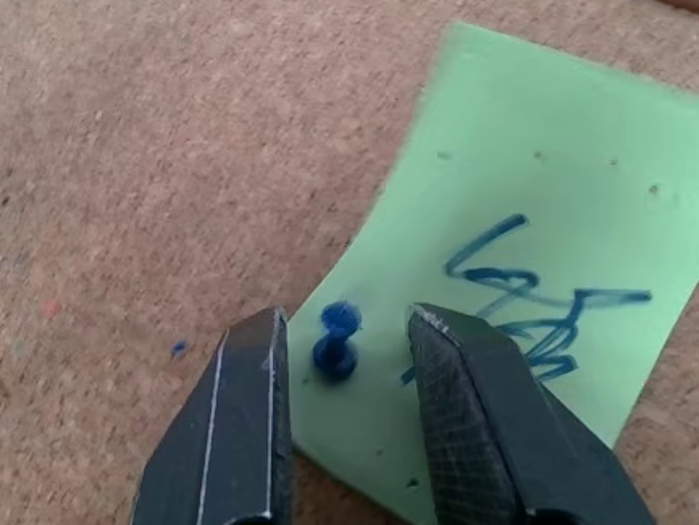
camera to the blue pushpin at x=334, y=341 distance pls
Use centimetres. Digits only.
10.4

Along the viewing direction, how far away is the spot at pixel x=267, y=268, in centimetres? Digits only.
11.8

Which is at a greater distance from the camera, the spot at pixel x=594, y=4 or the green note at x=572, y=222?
spot at pixel x=594, y=4

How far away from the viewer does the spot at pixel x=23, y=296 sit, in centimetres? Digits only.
11.6

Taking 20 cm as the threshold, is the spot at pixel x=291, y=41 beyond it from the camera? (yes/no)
No.

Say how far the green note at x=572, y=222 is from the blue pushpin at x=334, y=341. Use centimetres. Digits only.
4.5

